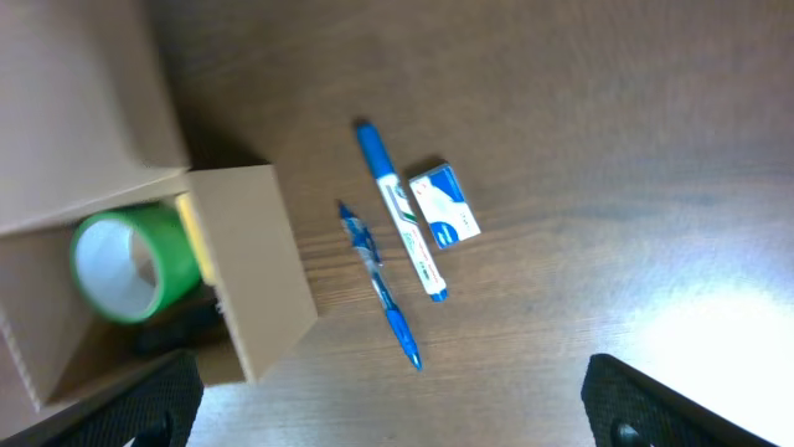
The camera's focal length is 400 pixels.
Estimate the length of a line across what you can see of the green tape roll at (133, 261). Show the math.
Physical size: about 9.7 cm
Opposite edges: (76, 284), (187, 240)
Apparent size = sqrt((187 - 76)^2 + (284 - 240)^2) = 119 px
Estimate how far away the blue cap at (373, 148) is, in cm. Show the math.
Physical size: about 3.9 cm
Opposite edges: (362, 123), (384, 174)
Apparent size = sqrt((384 - 362)^2 + (174 - 123)^2) = 56 px
Distance from the camera = focal length * physical size / apparent size = 400 * 3.9 / 56 = 27.9 cm
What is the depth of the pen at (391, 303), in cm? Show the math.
Physical size: about 14.0 cm
Opposite edges: (345, 206), (421, 365)
Apparent size = sqrt((421 - 345)^2 + (365 - 206)^2) = 176 px
Distance from the camera = focal length * physical size / apparent size = 400 * 14.0 / 176 = 31.8 cm
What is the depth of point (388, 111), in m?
0.296
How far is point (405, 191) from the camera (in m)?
0.304
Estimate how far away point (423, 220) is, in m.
0.305
